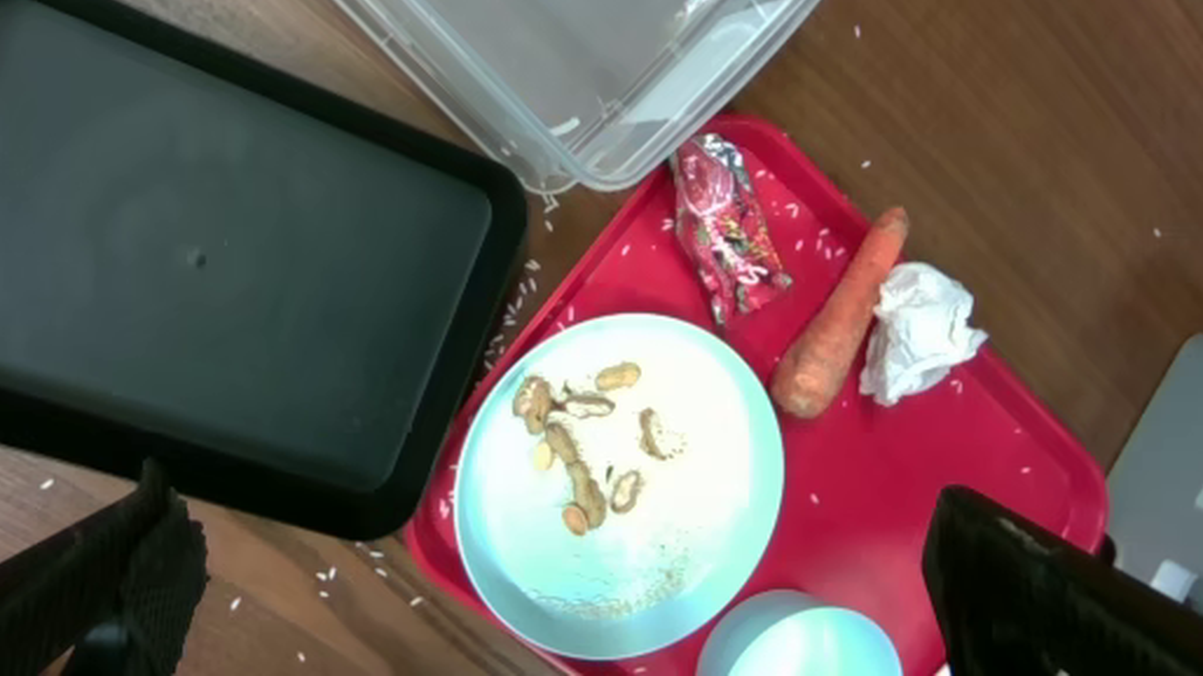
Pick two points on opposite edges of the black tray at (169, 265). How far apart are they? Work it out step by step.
Actual size: about 19.4 cm
Edges: (64, 456), (226, 50)
Size in pixels = sqrt((226 - 64)^2 + (456 - 50)^2) = 437 px
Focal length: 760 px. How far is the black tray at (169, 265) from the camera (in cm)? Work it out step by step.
Depth = focal length * actual size / size in pixels = 760 * 19.4 / 437 = 33.7 cm
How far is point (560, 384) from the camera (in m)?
0.399
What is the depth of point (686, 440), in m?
0.419
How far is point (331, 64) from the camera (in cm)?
36.7
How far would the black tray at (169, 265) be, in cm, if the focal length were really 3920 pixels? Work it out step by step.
Depth = focal length * actual size / size in pixels = 3920 * 19.4 / 437 = 174.0 cm
